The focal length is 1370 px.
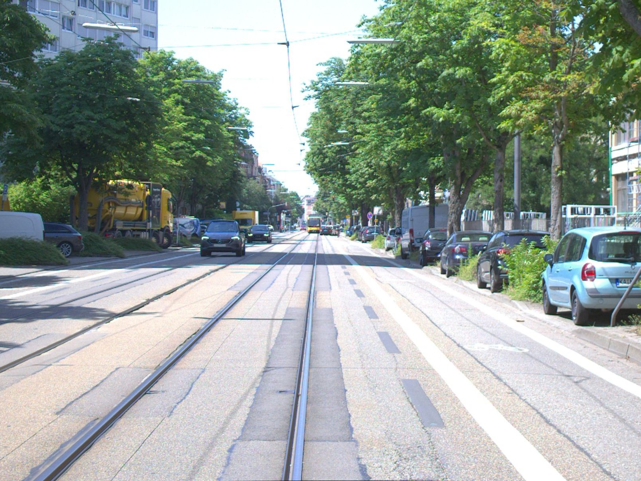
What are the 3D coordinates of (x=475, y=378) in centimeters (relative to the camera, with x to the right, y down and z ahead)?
(157, 138, 1385)

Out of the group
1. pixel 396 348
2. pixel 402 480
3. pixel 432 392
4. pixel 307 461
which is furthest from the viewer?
pixel 396 348

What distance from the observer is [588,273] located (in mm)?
21834

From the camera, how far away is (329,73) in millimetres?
79786

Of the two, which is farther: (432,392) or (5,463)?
(432,392)

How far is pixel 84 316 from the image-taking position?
71.8 feet

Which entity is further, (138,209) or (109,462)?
(138,209)

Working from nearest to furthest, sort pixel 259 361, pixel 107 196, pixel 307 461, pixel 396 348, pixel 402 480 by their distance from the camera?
pixel 402 480 < pixel 307 461 < pixel 259 361 < pixel 396 348 < pixel 107 196

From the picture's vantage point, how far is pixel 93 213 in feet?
234

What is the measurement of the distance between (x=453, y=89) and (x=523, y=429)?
30027 mm

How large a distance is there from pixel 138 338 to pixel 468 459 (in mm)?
9450

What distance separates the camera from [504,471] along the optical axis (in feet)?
28.1

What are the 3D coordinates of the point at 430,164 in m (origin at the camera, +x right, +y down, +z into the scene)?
(4.62, -3.16, 57.42)

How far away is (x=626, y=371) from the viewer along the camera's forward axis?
50.9 feet

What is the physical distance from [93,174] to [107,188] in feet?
9.36

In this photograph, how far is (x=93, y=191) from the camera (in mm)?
71322

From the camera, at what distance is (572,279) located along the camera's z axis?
23224mm

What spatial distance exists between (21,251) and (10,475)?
125ft

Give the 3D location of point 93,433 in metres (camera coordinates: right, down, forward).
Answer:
(-1.65, 1.40, 10.05)

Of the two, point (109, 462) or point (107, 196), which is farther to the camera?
point (107, 196)

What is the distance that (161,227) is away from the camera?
78789 millimetres

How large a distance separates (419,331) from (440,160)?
3789cm

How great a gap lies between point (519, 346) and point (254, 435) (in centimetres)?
868
